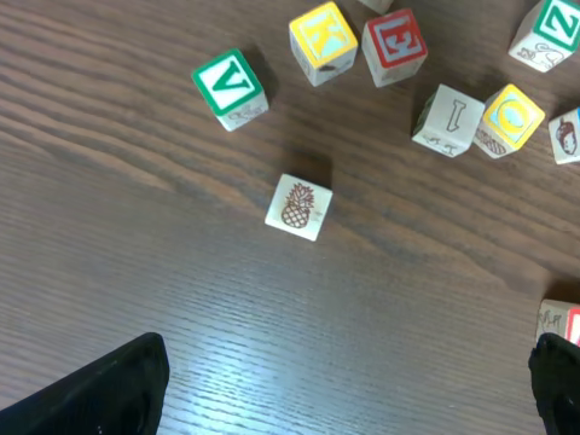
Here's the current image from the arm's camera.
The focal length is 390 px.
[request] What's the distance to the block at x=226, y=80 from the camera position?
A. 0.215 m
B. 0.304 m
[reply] A
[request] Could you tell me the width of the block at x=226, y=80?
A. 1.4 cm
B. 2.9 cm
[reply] B
